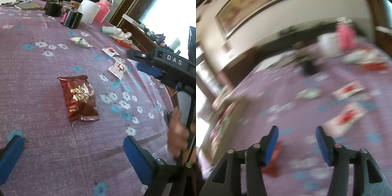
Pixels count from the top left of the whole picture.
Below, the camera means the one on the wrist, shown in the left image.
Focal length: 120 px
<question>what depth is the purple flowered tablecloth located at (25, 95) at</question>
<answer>Approximately 12.6 cm</answer>
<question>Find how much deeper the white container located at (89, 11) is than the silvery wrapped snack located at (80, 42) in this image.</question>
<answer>Approximately 13.3 cm</answer>
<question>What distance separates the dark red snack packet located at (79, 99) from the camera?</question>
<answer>Approximately 14.7 cm</answer>
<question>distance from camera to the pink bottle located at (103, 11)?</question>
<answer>Approximately 48.8 cm</answer>
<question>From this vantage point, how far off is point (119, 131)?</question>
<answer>Approximately 17.9 cm</answer>
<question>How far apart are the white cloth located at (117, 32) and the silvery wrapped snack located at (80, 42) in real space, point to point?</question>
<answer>Approximately 23.7 cm</answer>
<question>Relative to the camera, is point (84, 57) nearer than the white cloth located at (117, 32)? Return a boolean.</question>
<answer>True</answer>
